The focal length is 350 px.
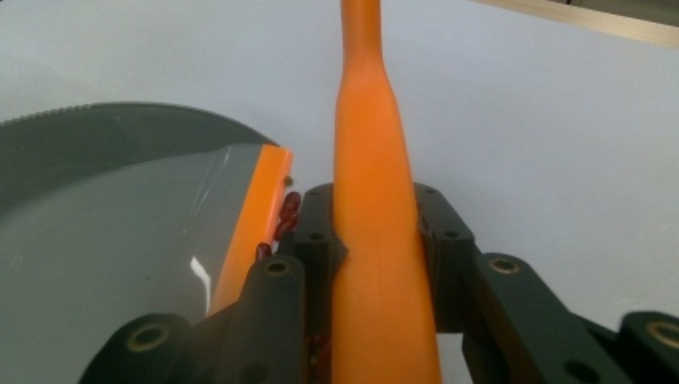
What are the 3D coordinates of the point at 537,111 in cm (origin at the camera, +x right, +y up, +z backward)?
(12.7, 5.1, -22.2)

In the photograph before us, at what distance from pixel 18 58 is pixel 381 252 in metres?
0.34

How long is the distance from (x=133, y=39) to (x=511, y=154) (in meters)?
0.30

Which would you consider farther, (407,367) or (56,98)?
(56,98)

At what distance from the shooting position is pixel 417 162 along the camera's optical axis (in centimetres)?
19.2

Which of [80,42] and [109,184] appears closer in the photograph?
[109,184]

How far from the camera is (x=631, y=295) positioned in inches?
5.65

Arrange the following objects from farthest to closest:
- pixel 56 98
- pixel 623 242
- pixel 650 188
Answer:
pixel 56 98, pixel 650 188, pixel 623 242

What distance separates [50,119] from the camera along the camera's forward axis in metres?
0.17

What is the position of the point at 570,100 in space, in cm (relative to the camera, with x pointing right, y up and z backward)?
(15.4, 6.0, -22.9)

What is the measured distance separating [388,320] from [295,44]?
0.26m

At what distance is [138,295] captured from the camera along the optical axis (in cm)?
14.4

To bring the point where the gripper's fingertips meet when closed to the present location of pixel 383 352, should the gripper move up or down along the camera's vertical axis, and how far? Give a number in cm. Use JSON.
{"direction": "down", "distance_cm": 2.5}

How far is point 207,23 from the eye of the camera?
301 mm

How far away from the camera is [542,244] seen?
0.523 ft

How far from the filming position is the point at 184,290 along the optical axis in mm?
135

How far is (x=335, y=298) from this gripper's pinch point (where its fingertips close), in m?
0.04

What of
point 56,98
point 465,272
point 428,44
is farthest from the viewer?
point 428,44

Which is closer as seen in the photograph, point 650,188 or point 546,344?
point 546,344

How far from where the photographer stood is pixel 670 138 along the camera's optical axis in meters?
0.20

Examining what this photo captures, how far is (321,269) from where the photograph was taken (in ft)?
0.25

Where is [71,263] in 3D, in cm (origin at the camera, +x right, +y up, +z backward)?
(-11.9, -3.2, -15.3)

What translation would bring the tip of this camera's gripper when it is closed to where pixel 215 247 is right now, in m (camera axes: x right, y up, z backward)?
(-0.064, -0.018, -0.042)

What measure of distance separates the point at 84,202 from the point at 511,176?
0.22 m

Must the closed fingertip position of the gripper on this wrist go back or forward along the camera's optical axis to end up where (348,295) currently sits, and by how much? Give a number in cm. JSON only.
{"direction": "back", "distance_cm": 3.6}

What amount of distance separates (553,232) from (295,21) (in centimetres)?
25.9
